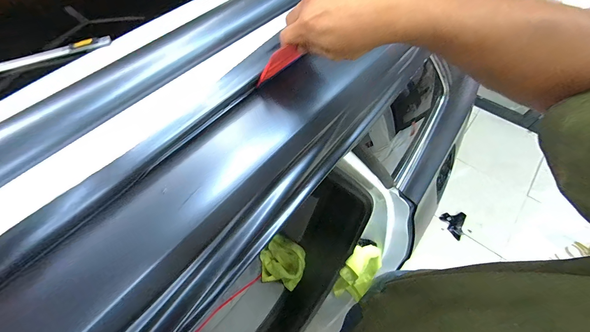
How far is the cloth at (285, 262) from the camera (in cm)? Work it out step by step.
Opposite edges: (284, 236), (284, 287)
Real size ≈ 20.4 cm
Apparent size = 287 - 236 = 51 px
Focal length ≈ 260 px
Distance = focal length · real size / apparent size = 260 · 20.4 / 51 = 104.0 cm
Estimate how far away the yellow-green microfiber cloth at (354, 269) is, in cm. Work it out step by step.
Opposite edges: (366, 245), (338, 296)
Real size ≈ 20.2 cm
Apparent size = √((366 - 338)² + (296 - 245)²) = 58 px
Distance = focal length · real size / apparent size = 260 · 20.2 / 58 = 90.6 cm
